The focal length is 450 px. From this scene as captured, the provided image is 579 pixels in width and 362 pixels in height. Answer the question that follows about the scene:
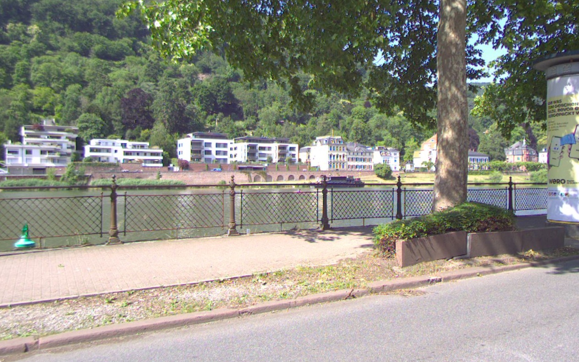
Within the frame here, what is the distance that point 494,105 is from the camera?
22359 millimetres

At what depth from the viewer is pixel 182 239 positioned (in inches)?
360

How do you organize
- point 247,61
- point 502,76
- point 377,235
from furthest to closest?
1. point 502,76
2. point 247,61
3. point 377,235

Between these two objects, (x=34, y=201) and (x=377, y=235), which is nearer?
(x=377, y=235)

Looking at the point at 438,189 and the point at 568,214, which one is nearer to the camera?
the point at 438,189

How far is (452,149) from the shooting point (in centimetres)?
880

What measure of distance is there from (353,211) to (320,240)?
9.49 feet

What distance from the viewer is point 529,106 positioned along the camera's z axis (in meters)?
18.9

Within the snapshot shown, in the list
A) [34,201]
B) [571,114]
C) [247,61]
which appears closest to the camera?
[34,201]

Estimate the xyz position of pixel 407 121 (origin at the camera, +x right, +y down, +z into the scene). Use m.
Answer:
(4.49, -2.18, 16.91)

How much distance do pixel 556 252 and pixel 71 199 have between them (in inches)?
366

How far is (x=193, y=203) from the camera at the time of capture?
9.72 m

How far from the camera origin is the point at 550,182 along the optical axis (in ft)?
36.3

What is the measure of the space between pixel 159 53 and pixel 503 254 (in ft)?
23.6

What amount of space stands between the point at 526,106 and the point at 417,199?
9.23 meters

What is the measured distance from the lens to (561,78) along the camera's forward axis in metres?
10.8

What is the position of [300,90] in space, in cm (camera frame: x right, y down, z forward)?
(26, -198, 1021)

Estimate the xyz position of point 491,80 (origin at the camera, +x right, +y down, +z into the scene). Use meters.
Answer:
(10.22, -4.88, 22.42)

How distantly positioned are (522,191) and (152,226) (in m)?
12.6

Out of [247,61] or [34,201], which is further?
[247,61]

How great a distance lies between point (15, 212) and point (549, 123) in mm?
11887

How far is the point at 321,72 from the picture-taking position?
8526 mm

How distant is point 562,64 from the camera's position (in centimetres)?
1072
